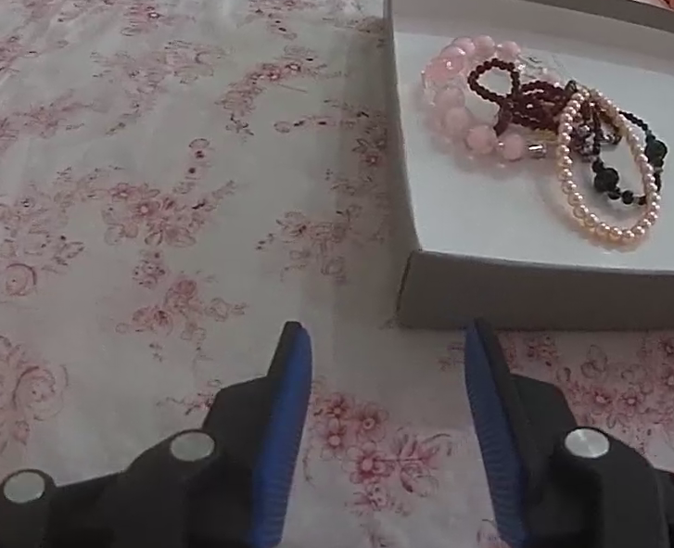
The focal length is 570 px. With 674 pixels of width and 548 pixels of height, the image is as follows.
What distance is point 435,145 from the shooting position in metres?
0.22

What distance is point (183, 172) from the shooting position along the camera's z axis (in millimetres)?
206

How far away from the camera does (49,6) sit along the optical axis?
28.0 centimetres

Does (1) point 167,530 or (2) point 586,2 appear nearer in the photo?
(1) point 167,530

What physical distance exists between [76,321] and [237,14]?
19.7cm

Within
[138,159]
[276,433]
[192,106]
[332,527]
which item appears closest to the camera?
[276,433]

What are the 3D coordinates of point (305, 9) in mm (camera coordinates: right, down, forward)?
(-19, -144, 290)

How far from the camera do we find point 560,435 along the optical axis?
82 mm

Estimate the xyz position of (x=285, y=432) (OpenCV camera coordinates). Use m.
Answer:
(-0.009, 0.027, 0.093)

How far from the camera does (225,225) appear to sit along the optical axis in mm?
191

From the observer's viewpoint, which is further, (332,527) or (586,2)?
(586,2)

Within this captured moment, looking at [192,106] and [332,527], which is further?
[192,106]

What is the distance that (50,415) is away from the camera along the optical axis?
14.4cm

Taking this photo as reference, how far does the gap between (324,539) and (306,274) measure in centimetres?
8.3

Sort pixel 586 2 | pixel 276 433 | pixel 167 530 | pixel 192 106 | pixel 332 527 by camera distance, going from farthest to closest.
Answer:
pixel 586 2
pixel 192 106
pixel 332 527
pixel 276 433
pixel 167 530

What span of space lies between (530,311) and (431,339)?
1.22 inches

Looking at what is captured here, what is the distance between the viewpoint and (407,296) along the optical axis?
157mm

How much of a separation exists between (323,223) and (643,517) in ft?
0.49

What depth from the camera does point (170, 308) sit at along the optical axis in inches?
6.68

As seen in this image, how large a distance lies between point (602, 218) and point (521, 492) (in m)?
0.16

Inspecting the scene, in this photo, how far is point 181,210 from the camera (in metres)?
0.19

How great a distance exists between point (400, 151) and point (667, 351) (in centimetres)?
11.4

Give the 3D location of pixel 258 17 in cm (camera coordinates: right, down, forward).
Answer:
(-4.5, -13.6, 28.2)
